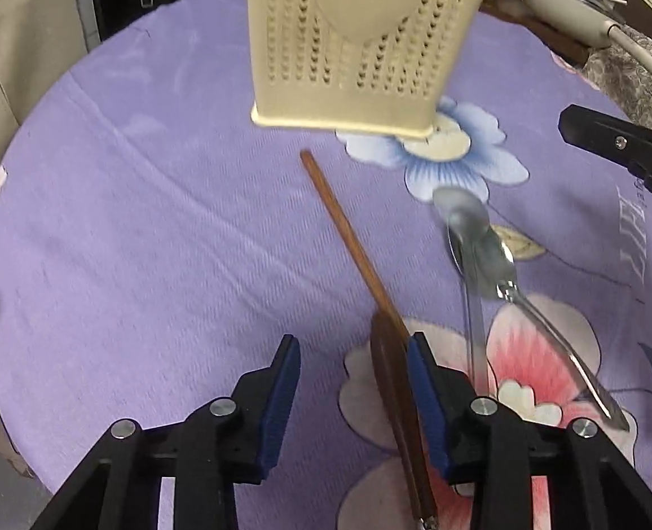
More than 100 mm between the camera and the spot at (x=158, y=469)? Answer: no
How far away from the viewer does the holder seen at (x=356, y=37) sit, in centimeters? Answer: 16.7 cm
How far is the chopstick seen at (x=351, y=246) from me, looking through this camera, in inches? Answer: 6.9 in
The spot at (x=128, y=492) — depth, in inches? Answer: 2.0 in
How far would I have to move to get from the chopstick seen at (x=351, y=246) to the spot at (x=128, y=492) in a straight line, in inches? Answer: 5.8 in
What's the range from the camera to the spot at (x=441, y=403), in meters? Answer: 0.079 m
